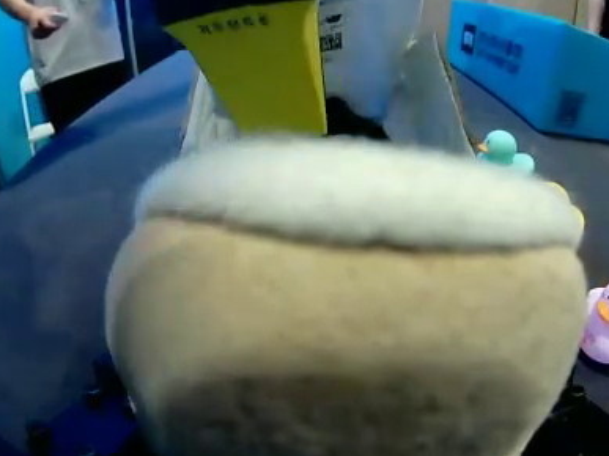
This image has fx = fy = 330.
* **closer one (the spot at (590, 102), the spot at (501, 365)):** spot at (501, 365)
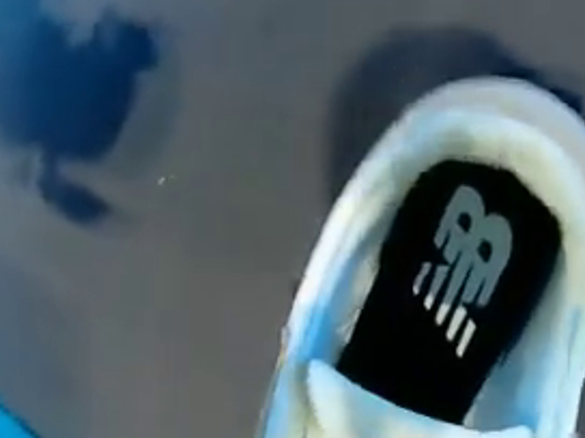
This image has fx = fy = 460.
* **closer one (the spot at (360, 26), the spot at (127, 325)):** spot at (360, 26)
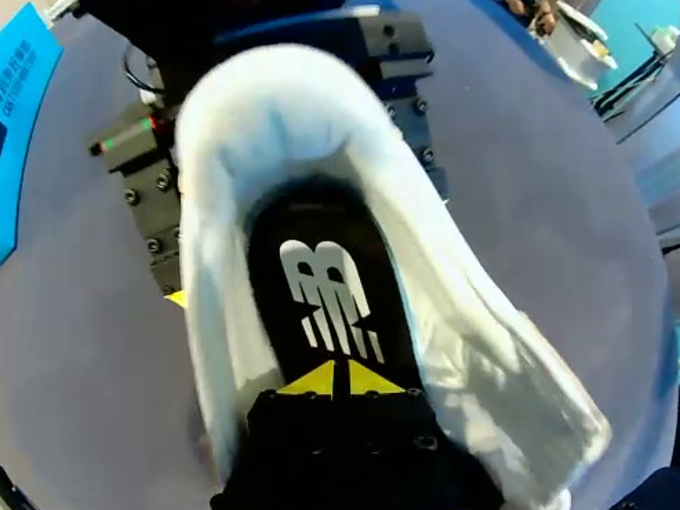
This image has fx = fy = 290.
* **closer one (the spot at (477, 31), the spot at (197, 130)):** spot at (197, 130)
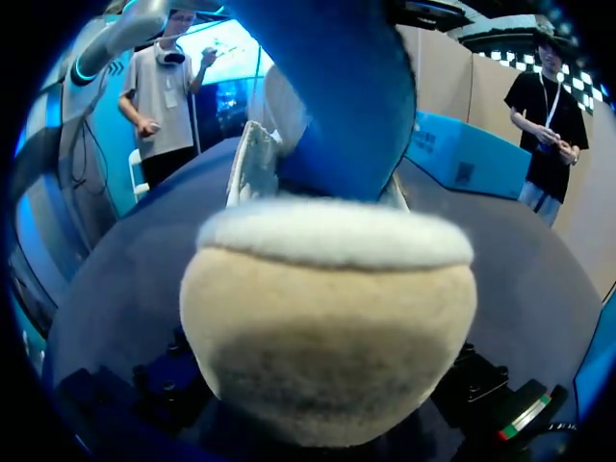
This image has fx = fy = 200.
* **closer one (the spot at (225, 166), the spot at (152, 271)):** spot at (152, 271)
